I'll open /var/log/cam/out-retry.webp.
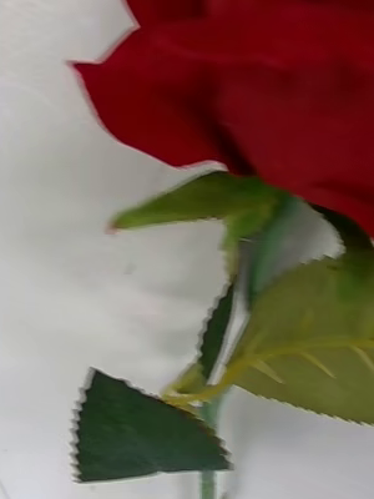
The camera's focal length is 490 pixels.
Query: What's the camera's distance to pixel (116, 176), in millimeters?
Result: Estimated at 136 millimetres.
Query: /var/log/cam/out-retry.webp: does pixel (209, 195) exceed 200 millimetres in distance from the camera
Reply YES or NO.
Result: NO.
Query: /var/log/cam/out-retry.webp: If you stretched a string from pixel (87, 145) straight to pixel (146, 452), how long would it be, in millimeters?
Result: It's about 80 millimetres.
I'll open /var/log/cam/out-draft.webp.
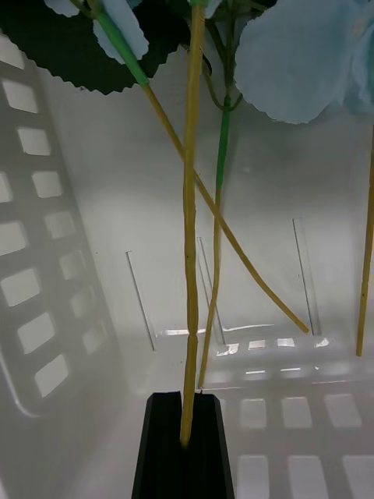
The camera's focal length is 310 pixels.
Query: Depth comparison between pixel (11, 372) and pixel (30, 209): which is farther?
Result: I think pixel (30, 209).
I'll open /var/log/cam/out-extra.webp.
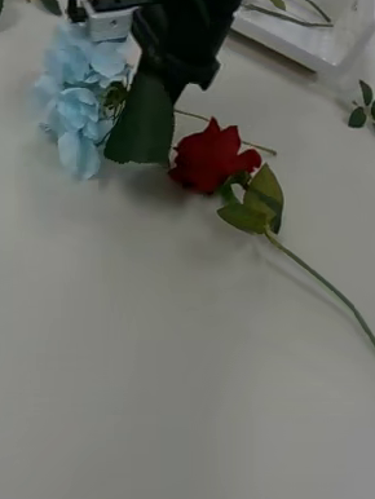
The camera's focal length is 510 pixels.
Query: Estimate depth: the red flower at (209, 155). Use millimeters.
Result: Maybe 511 millimetres.
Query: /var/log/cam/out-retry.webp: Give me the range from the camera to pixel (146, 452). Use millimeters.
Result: It's about 95 millimetres away.
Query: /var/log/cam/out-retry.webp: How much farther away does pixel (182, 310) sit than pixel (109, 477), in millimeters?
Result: My estimate is 52 millimetres.
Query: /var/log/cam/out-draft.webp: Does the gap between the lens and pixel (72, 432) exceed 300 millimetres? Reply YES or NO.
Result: NO.
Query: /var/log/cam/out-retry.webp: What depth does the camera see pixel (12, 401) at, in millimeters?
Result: 190 millimetres or so.
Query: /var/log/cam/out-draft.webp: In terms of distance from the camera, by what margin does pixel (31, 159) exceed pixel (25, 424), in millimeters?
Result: Depth difference is 31 millimetres.
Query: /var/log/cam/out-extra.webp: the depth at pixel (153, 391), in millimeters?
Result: About 401 millimetres.
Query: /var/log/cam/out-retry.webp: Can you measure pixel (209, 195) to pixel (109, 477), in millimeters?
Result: My estimate is 60 millimetres.
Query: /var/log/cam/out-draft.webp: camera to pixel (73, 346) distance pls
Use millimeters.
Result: Roughly 181 millimetres from the viewpoint.
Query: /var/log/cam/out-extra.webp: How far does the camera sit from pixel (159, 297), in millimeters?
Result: 455 millimetres from the camera.
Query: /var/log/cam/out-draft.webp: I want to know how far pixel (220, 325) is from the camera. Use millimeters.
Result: Maybe 201 millimetres.
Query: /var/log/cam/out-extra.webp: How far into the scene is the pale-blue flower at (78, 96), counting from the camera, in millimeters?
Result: I'd say 451 millimetres.
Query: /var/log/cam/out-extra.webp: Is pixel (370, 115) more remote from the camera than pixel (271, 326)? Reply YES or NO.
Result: YES.
